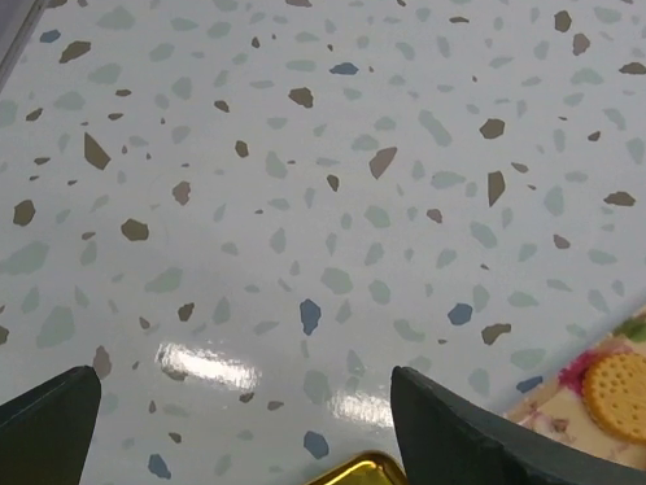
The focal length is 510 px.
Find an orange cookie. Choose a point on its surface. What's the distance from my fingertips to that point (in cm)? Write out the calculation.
Where the fingertips would meet: at (242, 379), depth ≈ 14.8 cm
Orange cookie: at (629, 392), depth ≈ 26.5 cm
Ahead = object depth − fingertip depth = 26.5 − 14.8 = 11.7 cm
Right of the fingertips ≈ 19.9 cm
Down from the fingertips ≈ 2.7 cm
Distance = √(ahead² + right² + down²) = √(11.7² + 19.9² + 2.7²) = 23.2 cm
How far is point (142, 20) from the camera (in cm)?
37.5
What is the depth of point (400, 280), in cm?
30.5
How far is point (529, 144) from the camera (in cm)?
33.3
